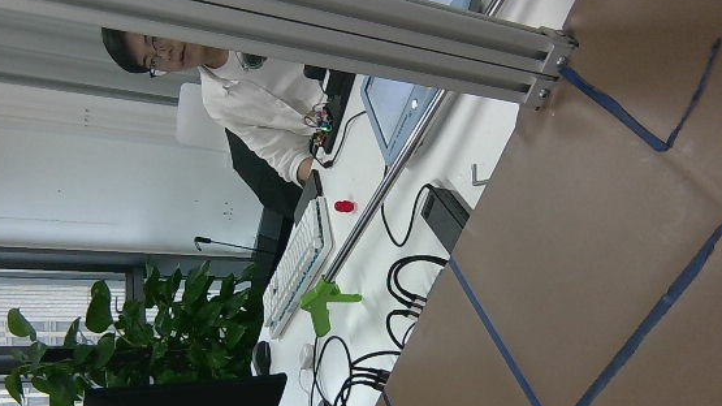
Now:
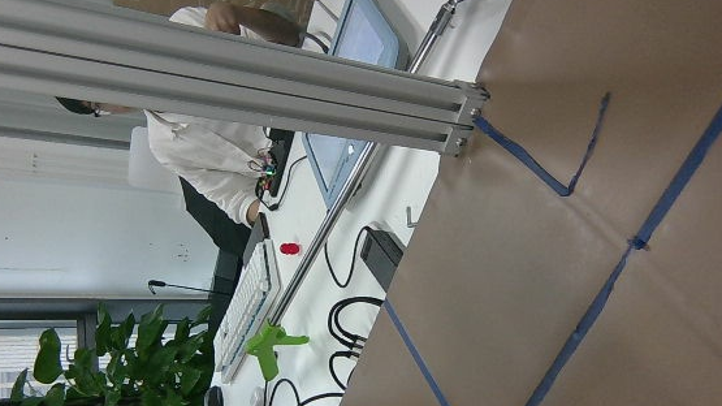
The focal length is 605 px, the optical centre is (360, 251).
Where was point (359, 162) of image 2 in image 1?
[424, 117]
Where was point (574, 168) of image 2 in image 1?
[674, 121]
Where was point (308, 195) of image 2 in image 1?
[365, 153]
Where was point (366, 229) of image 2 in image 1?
[427, 187]
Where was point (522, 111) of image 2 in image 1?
[615, 60]
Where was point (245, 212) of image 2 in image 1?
[295, 170]
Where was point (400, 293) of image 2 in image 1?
[467, 251]
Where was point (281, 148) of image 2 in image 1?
[337, 104]
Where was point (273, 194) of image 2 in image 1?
[328, 151]
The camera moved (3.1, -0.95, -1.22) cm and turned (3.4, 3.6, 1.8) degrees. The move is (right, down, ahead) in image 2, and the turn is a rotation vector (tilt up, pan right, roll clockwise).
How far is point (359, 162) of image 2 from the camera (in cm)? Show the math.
In image 1: (424, 117)
Lens distortion: small
Without the rotation = (424, 117) rotated by (-3.4, -3.6, -1.8) degrees = (382, 153)
Disparity in x = 382 - 359 = 23 px
Pixels from centre = 382 - 360 = 22 px
Depth = (focal length * move right - pixels from centre * move ahead) / disparity = (605 * 3.1 - 22 * (-1.22)) / 23 = (1875.5 - (-26.84)) / 23 = 1902.34 / 23 = 82.7 cm
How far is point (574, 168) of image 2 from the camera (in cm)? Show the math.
In image 1: (674, 121)
Lens distortion: small
Without the rotation = (674, 121) rotated by (-3.4, -3.6, -1.8) degrees = (621, 153)
Disparity in x = 621 - 574 = 47 px
Pixels from centre = 621 - 360 = 261 px
Depth = (focal length * move right - pixels from centre * move ahead) / disparity = (605 * 3.1 - 261 * (-1.22)) / 47 = (1875.5 - (-318.42)) / 47 = 2193.92 / 47 = 46.7 cm
